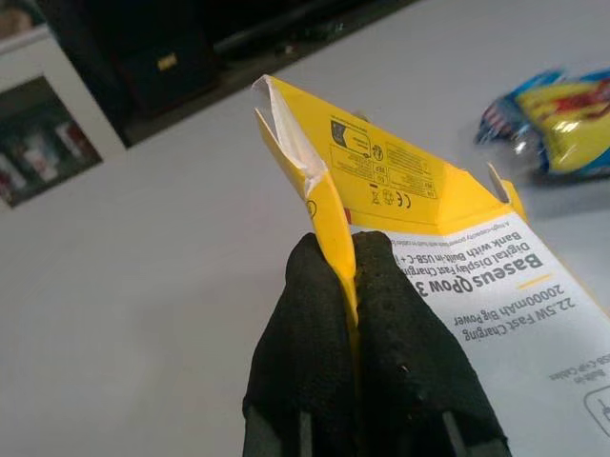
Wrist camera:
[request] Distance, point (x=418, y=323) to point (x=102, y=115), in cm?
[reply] They're about 103.5 cm apart.
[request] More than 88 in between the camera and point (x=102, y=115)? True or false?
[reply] false
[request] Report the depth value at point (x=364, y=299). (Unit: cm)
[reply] The camera is 6.9 cm from point (x=364, y=299).
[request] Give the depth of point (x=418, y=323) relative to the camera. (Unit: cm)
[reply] 6.4 cm from the camera.
